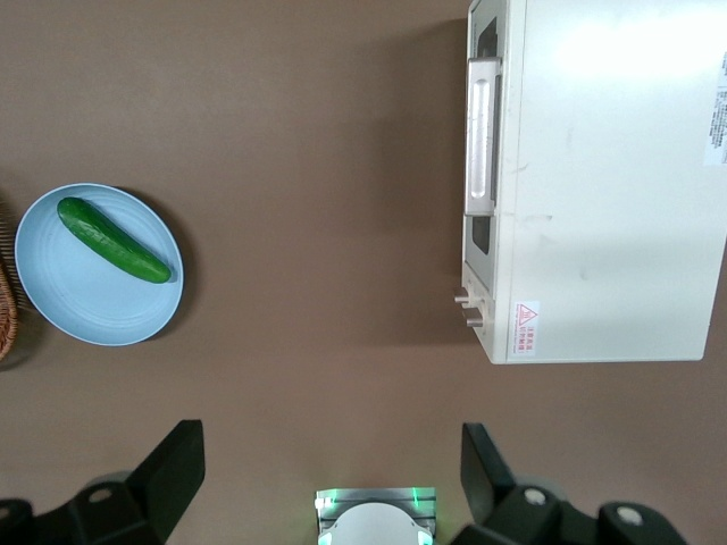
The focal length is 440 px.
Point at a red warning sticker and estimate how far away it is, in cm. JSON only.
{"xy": [526, 312], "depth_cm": 40.4}
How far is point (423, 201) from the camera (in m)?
0.583
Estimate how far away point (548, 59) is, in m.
0.346
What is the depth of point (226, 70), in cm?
54.2
